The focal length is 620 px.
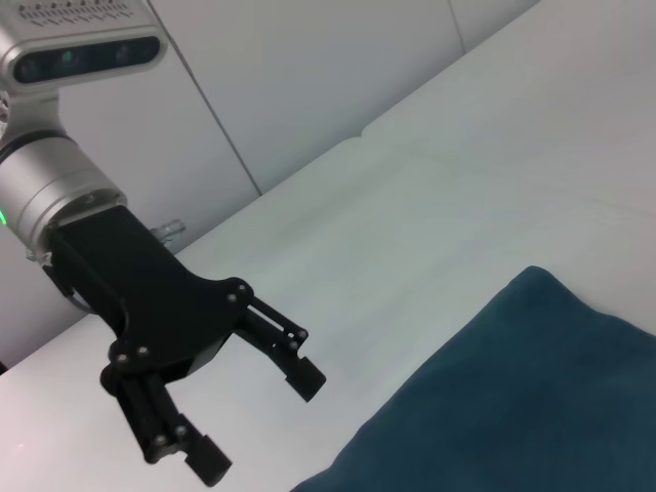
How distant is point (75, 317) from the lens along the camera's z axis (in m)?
0.791

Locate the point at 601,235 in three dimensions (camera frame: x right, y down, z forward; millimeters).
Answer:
(208, -10, 489)

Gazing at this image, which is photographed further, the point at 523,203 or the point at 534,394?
the point at 523,203

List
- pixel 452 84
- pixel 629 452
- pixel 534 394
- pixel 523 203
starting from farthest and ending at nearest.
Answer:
pixel 452 84 → pixel 523 203 → pixel 534 394 → pixel 629 452

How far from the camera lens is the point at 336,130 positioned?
0.880m

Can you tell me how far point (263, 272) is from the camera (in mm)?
675

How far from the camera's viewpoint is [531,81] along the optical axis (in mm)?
753

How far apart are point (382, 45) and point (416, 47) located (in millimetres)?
56

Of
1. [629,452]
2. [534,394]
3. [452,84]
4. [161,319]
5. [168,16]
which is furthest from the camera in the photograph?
[452,84]

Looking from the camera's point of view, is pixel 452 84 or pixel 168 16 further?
pixel 452 84

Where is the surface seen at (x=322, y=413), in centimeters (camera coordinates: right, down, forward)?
(-0.9, 12.4, 46.7)

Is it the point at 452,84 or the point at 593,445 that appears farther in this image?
the point at 452,84

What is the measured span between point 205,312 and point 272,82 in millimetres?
563

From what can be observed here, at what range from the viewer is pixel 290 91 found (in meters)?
0.831

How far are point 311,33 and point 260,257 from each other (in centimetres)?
31.5

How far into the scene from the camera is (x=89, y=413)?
604 millimetres

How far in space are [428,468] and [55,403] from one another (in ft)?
1.418

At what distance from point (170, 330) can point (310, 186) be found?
517 millimetres

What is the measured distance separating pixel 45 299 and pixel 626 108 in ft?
2.252

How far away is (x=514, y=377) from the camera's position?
0.416m

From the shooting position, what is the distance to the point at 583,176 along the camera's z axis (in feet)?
1.832

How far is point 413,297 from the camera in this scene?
528 mm

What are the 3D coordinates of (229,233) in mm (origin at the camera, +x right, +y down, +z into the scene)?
(-135, -19, 794)
